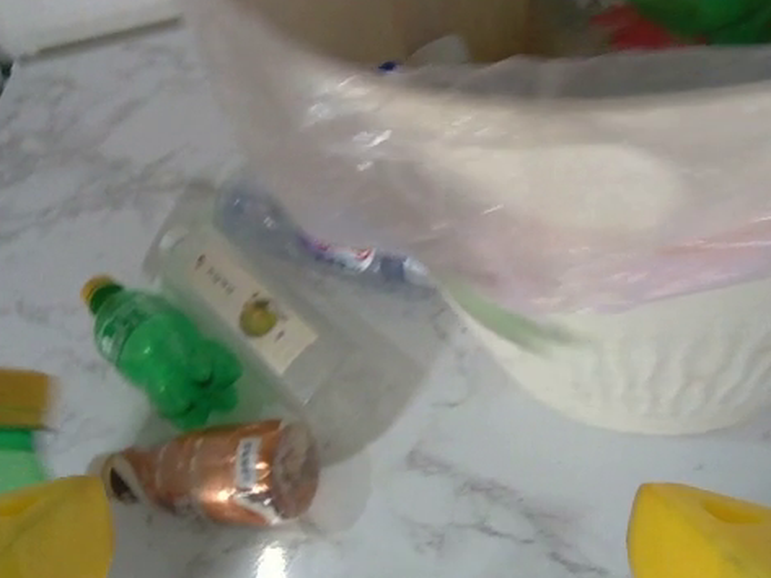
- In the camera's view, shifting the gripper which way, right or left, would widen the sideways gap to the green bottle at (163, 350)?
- Right
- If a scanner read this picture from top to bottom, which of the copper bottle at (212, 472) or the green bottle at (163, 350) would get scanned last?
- The copper bottle
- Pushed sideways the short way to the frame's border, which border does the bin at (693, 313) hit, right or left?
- Right
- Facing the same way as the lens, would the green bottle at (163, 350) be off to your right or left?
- Left
